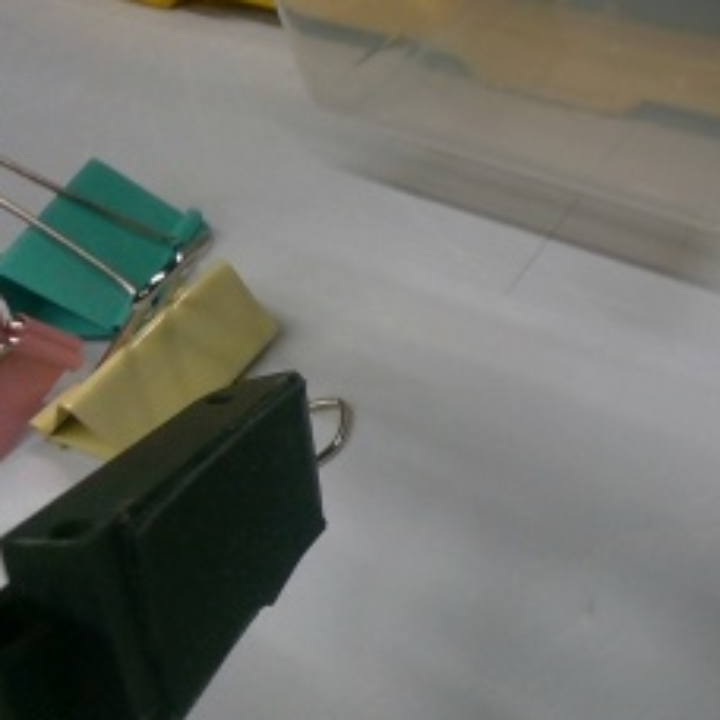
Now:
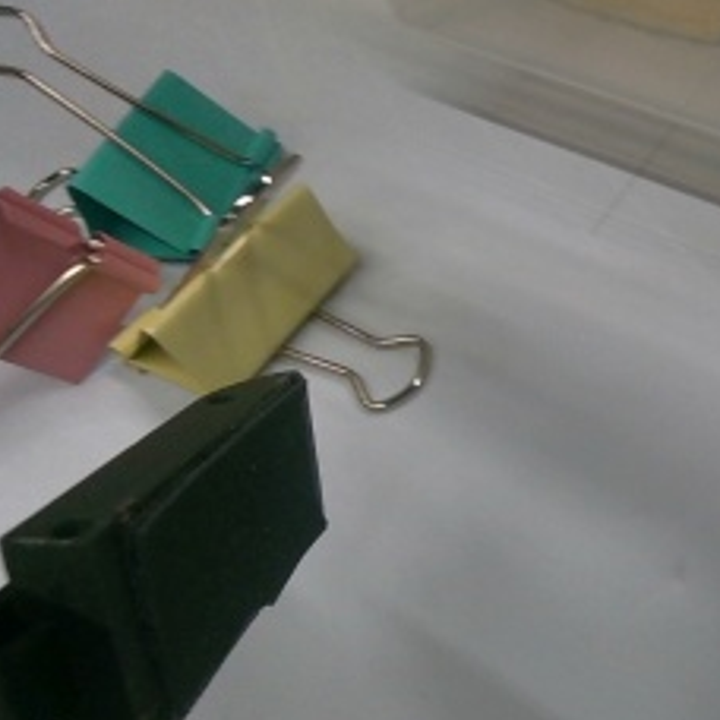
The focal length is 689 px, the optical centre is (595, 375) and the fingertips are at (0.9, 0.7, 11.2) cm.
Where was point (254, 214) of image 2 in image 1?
[173, 290]
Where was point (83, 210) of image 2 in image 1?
[5, 293]
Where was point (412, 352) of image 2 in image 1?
[332, 414]
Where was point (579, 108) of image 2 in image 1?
[493, 180]
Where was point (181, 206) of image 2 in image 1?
[105, 286]
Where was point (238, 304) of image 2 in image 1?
[159, 377]
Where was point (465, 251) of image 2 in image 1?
[384, 315]
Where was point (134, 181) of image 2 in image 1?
[57, 264]
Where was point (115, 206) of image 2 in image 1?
[37, 289]
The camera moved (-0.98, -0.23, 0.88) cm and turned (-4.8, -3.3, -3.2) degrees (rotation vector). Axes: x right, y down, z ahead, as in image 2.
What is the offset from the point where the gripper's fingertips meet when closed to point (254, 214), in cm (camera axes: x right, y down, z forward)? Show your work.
Match in image 1: (173, 290)
Lens distortion: small
With the camera's turn undone = (173, 290) rotated by (4.8, 3.3, 3.2) degrees = (227, 212)
Parallax in x = 227 - 254 = -27 px
Pixels from centre = 227 - 595 = -368 px
Depth = (focal length * move right - pixels from centre * move ahead) / parallax = (689 * (-0.98) - (-368) * 0.88) / (-27) = (-675.22 - (-323.84)) / (-27) = -351.38 / (-27) = 13.0 cm
Right of the camera = (x - centre x) * depth / focal length = (254 - 595) * 13.0 / 689 = -6.4 cm
Down from the camera = (y - centre y) * depth / focal length = (214 - 375) * 13.0 / 689 = -3.0 cm
Offset = (right, down, depth) - fingertips = (-6.4, -3.0, 13.0) - (0.9, 0.7, 11.2) = (-7.3, -3.7, 1.8) cm
Would the fingertips close on that exact spot? no
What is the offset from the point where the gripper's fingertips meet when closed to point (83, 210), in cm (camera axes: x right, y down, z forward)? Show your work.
Match in image 1: (5, 293)
Lens distortion: small, but the parallax is too slight for a reliable depth
Estimated depth: about 13.7 cm
Right of the camera = (x - centre x) * depth / focal length = (83 - 595) * 13.7 / 689 = -10.2 cm
Down from the camera = (y - centre y) * depth / focal length = (210 - 375) * 13.7 / 689 = -3.3 cm
Offset = (right, down, depth) - fingertips = (-10.2, -3.3, 13.7) - (0.9, 0.7, 11.2) = (-11.1, -4.0, 2.5) cm
Would the fingertips close on that exact spot? no
